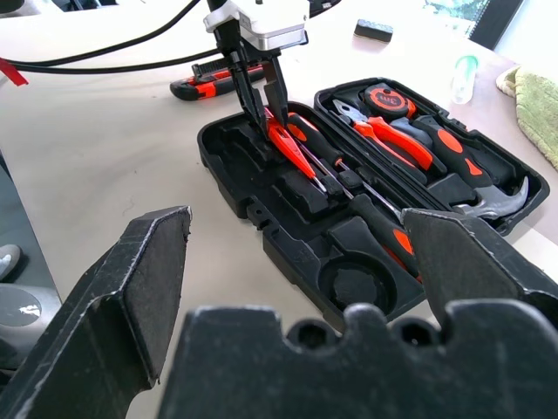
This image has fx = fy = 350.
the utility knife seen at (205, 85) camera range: 40.3 cm
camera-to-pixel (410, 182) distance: 31.9 cm
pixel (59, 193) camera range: 29.3 cm
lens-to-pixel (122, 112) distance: 37.5 cm
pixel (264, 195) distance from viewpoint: 31.2 cm
